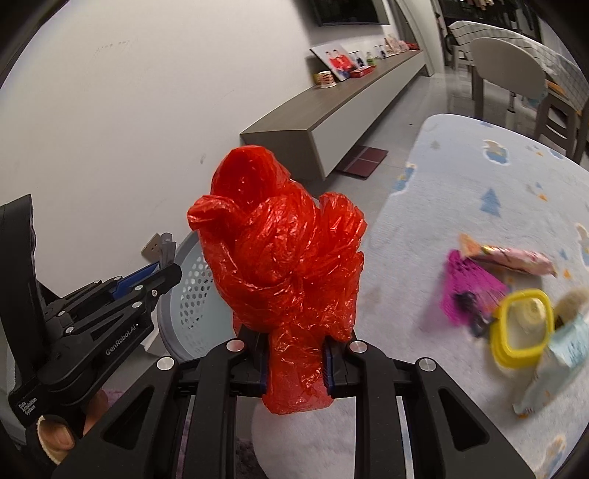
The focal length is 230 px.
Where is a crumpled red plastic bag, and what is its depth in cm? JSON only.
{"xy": [284, 258], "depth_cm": 7.6}
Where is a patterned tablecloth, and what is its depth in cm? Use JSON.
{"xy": [460, 177], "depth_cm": 25.0}
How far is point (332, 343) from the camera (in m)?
0.082
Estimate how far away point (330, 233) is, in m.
0.085
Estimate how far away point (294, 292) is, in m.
0.081
